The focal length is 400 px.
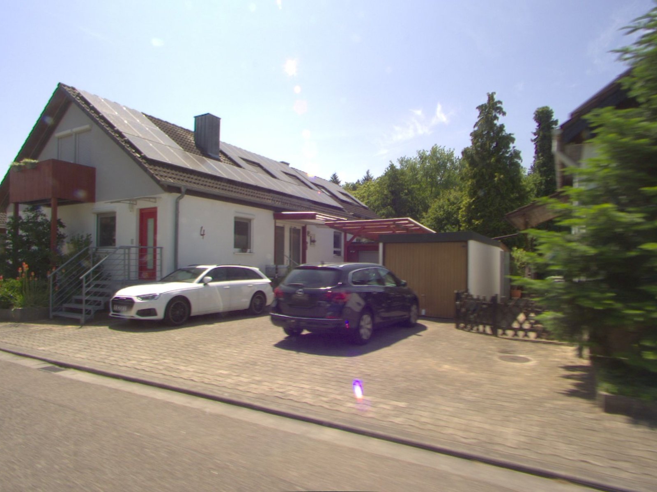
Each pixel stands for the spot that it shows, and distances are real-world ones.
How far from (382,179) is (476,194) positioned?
2189 inches

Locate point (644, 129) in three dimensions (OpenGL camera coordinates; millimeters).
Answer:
(3670, 1305, -4700)

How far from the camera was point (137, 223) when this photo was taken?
1264cm

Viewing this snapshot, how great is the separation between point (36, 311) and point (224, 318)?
4.87 metres

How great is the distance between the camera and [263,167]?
20.6 meters

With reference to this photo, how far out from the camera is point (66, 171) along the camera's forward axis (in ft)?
42.3

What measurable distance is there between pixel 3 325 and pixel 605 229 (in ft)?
38.3

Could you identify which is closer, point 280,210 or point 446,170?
point 280,210

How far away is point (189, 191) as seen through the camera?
12260 mm

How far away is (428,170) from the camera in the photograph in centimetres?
7912

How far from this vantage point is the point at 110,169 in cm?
1339

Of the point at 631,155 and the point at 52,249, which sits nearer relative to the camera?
the point at 631,155

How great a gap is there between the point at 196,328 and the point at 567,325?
7101mm

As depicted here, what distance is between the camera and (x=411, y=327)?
963 centimetres

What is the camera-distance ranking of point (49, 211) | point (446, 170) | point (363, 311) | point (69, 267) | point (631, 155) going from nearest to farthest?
1. point (631, 155)
2. point (363, 311)
3. point (69, 267)
4. point (49, 211)
5. point (446, 170)

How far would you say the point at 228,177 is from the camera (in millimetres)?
14847

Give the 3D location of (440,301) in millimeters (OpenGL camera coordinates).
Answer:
(3256, -1555, -11637)

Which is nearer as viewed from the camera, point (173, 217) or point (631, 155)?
point (631, 155)

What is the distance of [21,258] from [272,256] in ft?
26.5

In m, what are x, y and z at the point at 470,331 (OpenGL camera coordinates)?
(3.31, -1.91, -9.36)

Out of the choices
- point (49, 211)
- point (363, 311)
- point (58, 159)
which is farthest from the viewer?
point (49, 211)

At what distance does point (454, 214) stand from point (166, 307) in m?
32.7

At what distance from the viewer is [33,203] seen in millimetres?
13253
